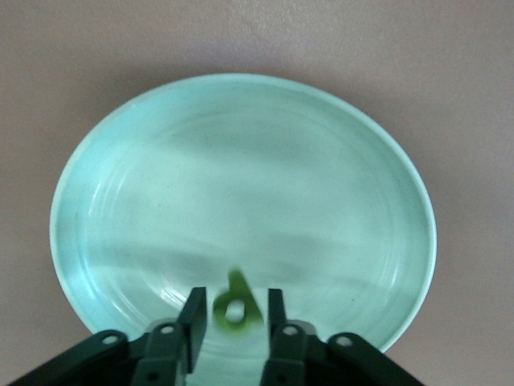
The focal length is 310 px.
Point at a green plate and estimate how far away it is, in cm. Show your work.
Pixel: (258, 174)
Endpoints: (54, 199), (434, 218)
Apparent size = sqrt((434 - 54)**2 + (218 - 199)**2) = 380 px
Physical size ~ 18.3 cm
Depth = focal length * physical size / apparent size = 310 * 18.3 / 380 = 14.9 cm
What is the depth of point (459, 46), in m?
0.14
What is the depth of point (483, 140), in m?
0.16
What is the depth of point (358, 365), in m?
0.10
